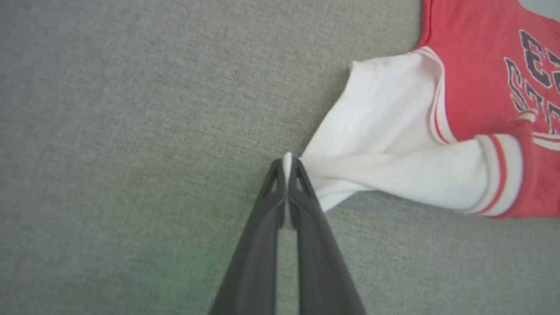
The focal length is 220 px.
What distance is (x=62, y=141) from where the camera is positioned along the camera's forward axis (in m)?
0.099

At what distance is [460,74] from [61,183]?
26.6 cm

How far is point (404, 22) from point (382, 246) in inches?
6.79

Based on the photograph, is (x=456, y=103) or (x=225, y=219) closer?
(x=225, y=219)

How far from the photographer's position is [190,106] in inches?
4.52

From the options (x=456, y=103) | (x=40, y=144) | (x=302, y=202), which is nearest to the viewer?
(x=302, y=202)

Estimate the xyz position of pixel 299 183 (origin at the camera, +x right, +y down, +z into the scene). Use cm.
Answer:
(0.8, 1.4, 8.9)

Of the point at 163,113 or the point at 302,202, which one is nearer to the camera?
the point at 302,202

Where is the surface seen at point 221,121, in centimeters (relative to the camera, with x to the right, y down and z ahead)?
(-3.1, -1.5, 11.7)

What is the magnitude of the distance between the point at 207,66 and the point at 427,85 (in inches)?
5.92

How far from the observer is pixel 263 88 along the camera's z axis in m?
0.126

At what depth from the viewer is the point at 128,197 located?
100 mm

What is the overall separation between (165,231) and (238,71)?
9.4 cm

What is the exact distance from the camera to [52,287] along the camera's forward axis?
8.7cm

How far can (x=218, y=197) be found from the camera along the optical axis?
0.109 meters

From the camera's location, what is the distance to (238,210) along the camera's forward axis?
110 mm

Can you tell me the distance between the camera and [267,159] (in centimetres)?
11.8

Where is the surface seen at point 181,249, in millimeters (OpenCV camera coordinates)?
(-47, 48, 101)

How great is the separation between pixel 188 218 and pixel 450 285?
0.162 m

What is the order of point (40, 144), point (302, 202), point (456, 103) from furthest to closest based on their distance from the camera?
1. point (456, 103)
2. point (40, 144)
3. point (302, 202)

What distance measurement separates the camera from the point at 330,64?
14.1cm

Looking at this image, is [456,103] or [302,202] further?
[456,103]

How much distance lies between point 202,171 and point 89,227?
5.6cm
